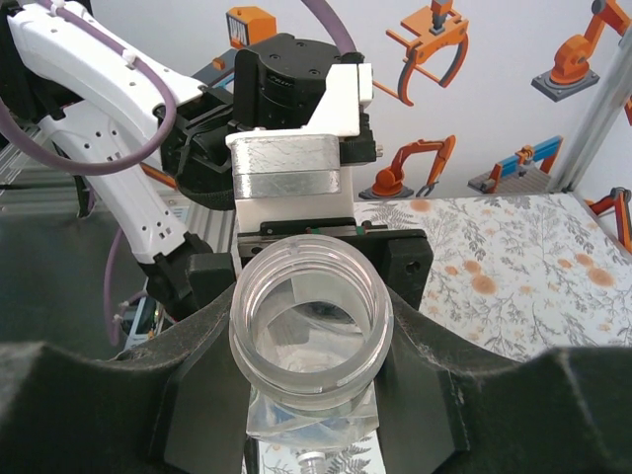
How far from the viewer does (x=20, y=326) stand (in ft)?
1.93

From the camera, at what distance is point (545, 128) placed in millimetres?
788

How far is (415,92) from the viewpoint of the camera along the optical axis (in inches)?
28.18

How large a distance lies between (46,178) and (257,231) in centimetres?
91.9

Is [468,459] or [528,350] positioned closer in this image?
[468,459]

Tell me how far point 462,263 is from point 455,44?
37.6 cm

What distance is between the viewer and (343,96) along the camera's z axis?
0.514ft

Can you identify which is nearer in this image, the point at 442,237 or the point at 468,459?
the point at 468,459

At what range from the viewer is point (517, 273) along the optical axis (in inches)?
26.07

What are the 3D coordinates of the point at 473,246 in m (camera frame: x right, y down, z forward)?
(0.284, 0.020, 0.708)

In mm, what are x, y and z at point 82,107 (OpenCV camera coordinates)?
(-239, -130, 391)

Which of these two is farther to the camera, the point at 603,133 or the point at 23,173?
the point at 23,173

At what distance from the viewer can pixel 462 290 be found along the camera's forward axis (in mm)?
635

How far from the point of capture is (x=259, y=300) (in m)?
0.11

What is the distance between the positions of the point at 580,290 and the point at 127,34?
84.5cm

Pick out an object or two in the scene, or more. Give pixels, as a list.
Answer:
- small whitish cap [314, 460]
- clear bottle [311, 321]

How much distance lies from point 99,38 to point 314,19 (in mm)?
391

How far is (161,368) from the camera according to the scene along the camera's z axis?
0.06 meters
